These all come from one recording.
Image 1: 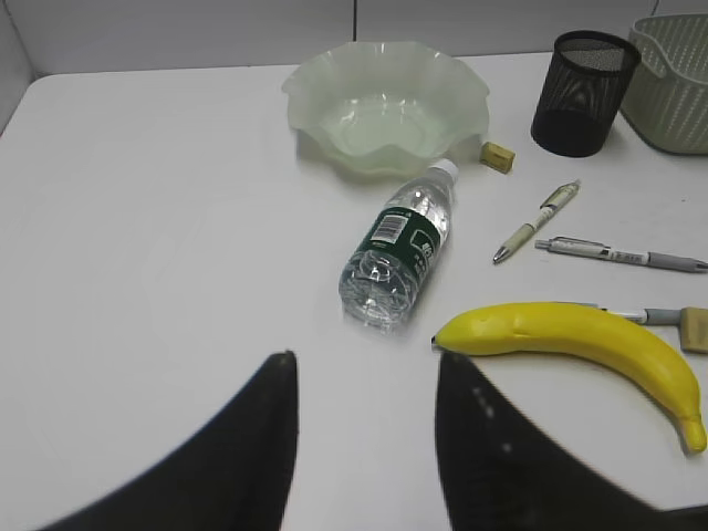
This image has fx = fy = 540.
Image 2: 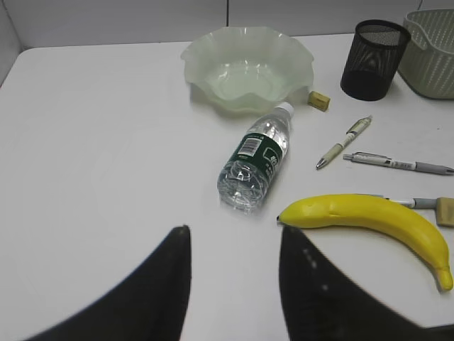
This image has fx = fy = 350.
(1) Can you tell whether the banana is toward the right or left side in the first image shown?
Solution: right
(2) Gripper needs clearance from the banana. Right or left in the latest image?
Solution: left
